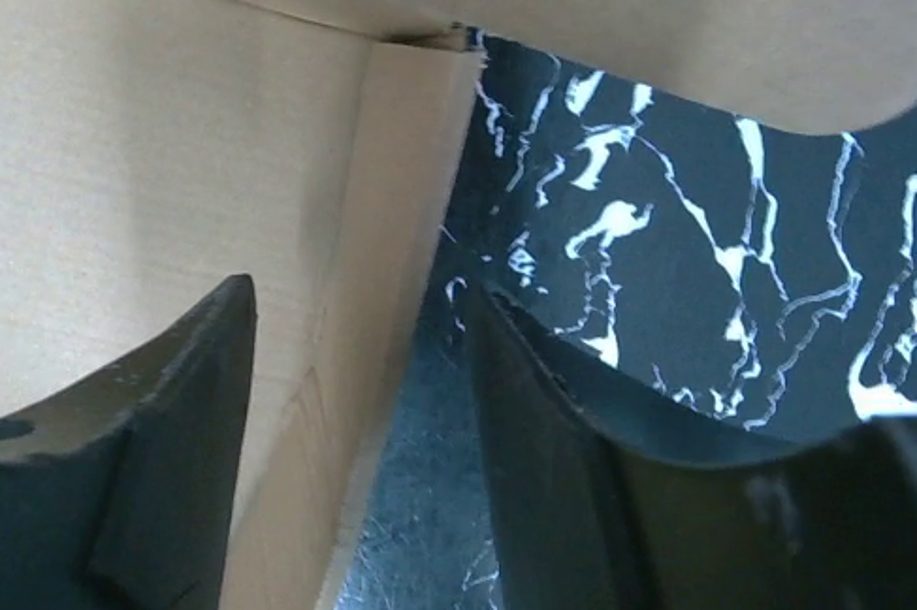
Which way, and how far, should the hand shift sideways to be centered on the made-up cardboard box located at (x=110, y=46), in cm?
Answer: 5.7 centimeters left
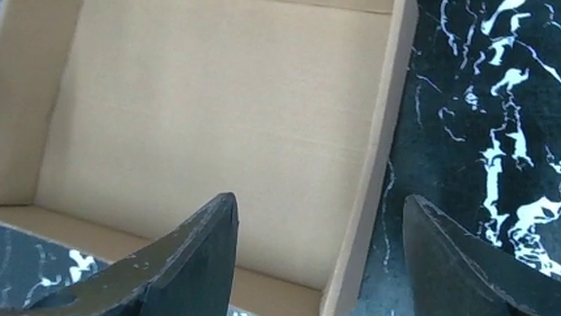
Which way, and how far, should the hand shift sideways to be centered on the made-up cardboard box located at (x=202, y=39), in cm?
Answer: 8.2 centimeters left
